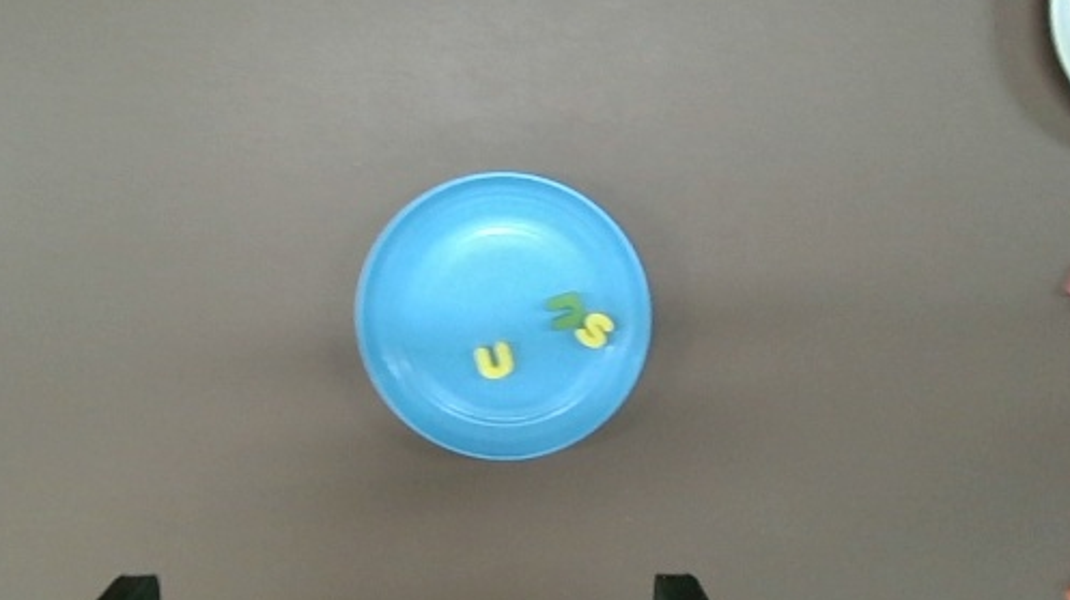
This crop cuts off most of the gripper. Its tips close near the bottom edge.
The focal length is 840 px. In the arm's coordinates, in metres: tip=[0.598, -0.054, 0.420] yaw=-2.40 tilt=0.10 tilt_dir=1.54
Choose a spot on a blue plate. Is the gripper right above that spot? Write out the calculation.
Blue plate: at (453, 267)
Spot straight below the gripper: (489, 272)
Offset right in the picture ≈ -0.026 m
Offset up in the picture ≈ 0.003 m
Picture right, in the arm's axes = (cos(yaw), sin(yaw)) = (cos(-2.40), sin(-2.40)) = (-0.737, -0.675)
Picture up, in the arm's axes = (-sin(yaw), cos(yaw)) = (0.675, -0.737)
Move = offset right * picture right + offset up * picture up = -0.026 * (-0.737, -0.675) + 0.003 * (0.675, -0.737) = (0.021, 0.015) m
New position = tip + move = (0.598, -0.054) + (0.021, 0.015) = (0.619, -0.039) m
Length of the move = sqrt(0.021^2 + 0.015^2) = 0.026 m
Lined up (within 0.02 m)? 0.026 >= 0.02, so no
